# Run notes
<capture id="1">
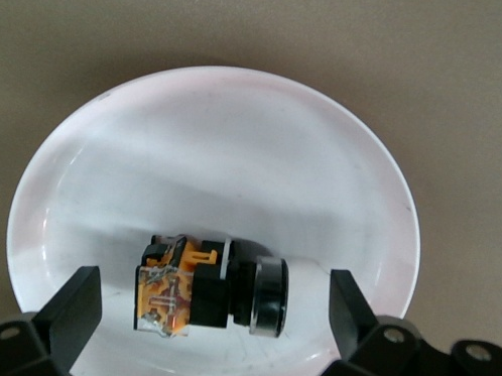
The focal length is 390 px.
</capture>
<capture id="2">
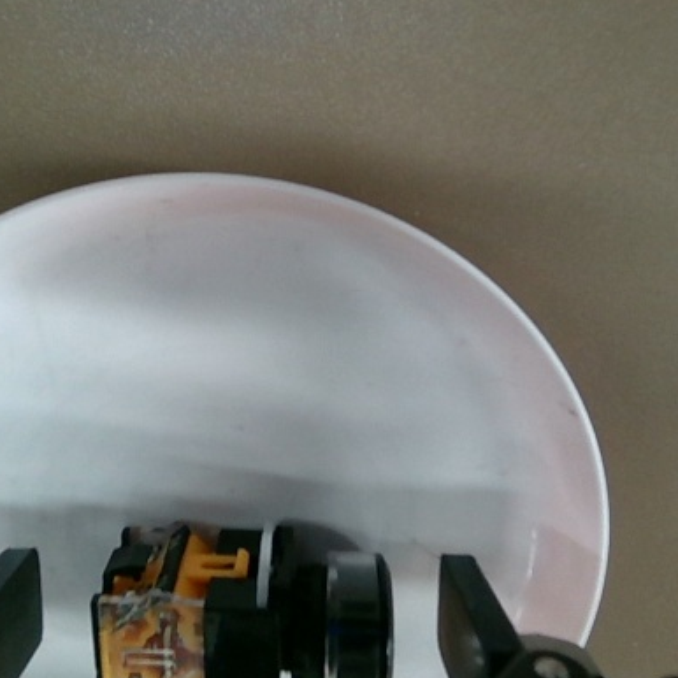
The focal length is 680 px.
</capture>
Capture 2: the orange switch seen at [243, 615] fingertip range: 2 centimeters.
